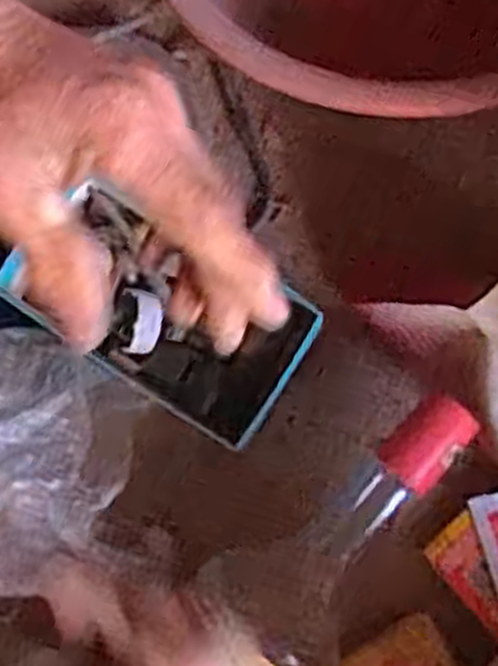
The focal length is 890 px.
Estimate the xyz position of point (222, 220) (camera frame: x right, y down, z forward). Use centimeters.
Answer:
(-0.9, -4.0, 30.8)

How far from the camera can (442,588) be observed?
50.6cm

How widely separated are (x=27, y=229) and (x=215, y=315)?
0.266ft

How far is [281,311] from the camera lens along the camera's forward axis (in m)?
0.330

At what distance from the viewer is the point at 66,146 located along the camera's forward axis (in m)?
0.302

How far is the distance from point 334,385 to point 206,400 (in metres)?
0.078

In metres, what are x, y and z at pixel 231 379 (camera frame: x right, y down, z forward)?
(-0.009, 0.026, 0.546)

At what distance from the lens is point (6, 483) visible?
1.487 ft

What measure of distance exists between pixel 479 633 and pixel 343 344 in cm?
17.8

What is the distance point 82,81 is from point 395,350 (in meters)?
0.297

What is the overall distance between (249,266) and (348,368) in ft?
0.793

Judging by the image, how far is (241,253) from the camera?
311 millimetres

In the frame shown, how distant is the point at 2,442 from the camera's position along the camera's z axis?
1.521 ft

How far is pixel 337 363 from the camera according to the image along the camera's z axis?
54.6 cm

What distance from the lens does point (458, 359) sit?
0.473 metres

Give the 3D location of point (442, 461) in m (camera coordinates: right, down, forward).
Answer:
(0.103, 0.066, 0.471)

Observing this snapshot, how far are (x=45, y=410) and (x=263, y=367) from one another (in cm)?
13.2

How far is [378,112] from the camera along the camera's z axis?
477mm

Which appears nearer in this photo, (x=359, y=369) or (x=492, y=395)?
(x=492, y=395)

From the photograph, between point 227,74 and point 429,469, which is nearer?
point 429,469
